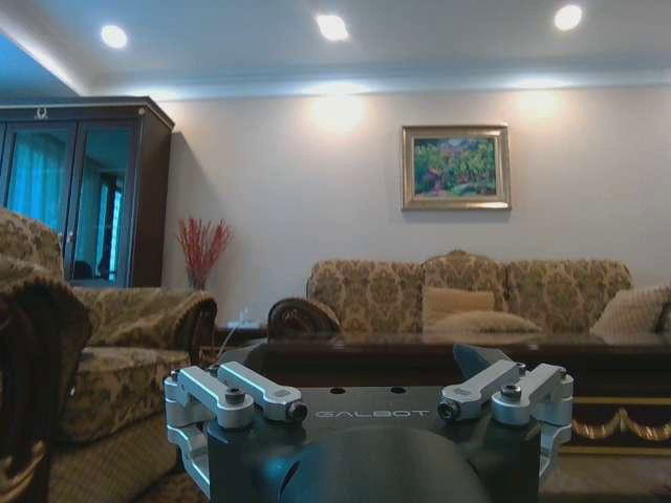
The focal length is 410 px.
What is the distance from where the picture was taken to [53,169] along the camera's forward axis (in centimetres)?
288.3

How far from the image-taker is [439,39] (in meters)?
2.950

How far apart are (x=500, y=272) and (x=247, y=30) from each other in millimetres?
2398

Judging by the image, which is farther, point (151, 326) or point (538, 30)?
point (538, 30)

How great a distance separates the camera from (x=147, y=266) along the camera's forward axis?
289.7 centimetres

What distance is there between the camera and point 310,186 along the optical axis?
10.309ft

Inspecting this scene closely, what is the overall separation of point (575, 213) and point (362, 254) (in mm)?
1572

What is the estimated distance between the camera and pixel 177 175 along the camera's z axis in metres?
3.216

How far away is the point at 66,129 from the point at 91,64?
710mm

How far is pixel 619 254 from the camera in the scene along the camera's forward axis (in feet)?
9.578

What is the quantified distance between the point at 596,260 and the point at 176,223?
9.660 feet

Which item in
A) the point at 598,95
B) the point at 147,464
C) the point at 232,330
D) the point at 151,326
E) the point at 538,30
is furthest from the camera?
the point at 598,95

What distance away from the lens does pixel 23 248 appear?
1507 millimetres

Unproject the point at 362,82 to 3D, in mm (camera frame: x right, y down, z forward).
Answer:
(180, -1391, 3240)

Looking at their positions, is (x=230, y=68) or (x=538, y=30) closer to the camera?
(x=538, y=30)

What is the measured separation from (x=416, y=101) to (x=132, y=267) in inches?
94.69

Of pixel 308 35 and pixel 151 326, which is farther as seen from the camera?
pixel 308 35

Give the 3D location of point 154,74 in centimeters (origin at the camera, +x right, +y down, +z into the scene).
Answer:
(-150.1, -149.6, 332.4)

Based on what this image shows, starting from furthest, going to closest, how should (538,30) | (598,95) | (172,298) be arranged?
1. (598,95)
2. (538,30)
3. (172,298)

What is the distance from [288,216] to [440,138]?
129.1 centimetres

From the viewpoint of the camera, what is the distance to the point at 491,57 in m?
3.140

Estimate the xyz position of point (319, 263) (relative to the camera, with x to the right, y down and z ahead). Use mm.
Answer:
(-134, 32, 2771)

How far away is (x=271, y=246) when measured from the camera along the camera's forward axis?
3.076 m
